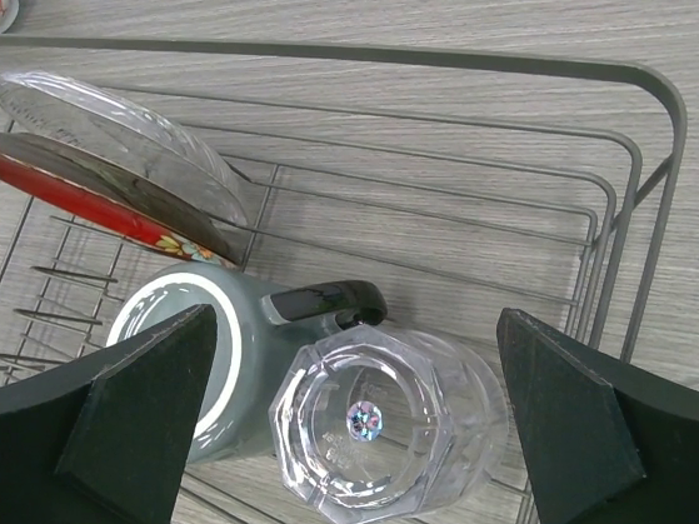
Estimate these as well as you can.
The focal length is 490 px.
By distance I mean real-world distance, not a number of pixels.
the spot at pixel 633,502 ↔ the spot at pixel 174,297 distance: 18 cm
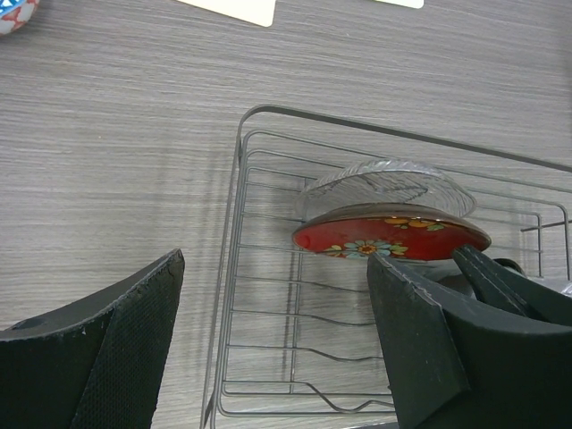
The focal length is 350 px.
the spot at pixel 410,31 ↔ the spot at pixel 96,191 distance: 41 cm
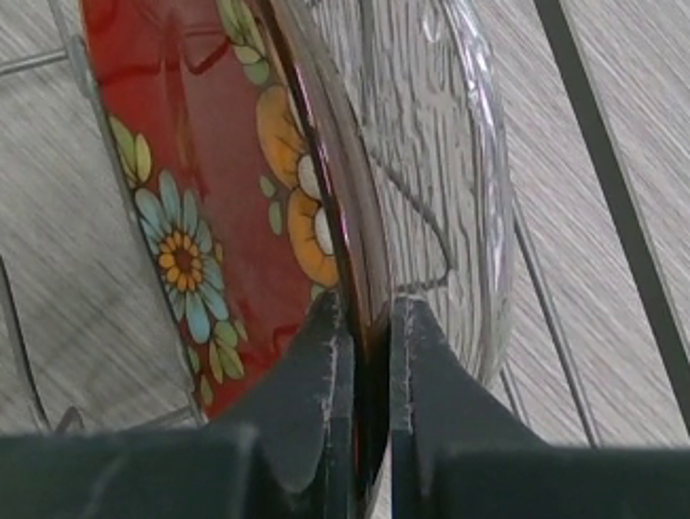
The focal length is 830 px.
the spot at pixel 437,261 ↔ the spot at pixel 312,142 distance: 4 cm
